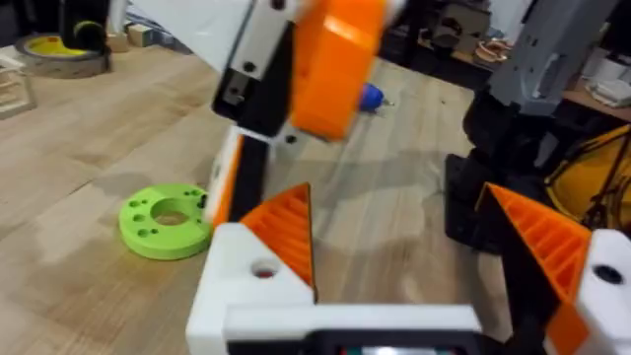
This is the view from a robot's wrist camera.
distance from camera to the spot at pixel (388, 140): 0.59 m.
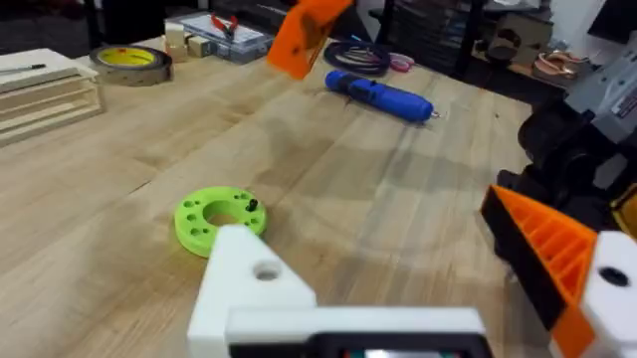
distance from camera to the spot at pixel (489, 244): 0.43 m.
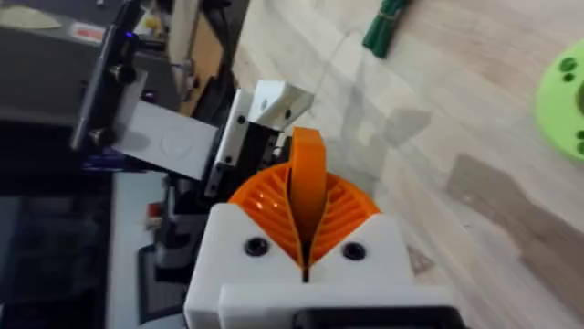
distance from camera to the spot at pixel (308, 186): 0.18 m.
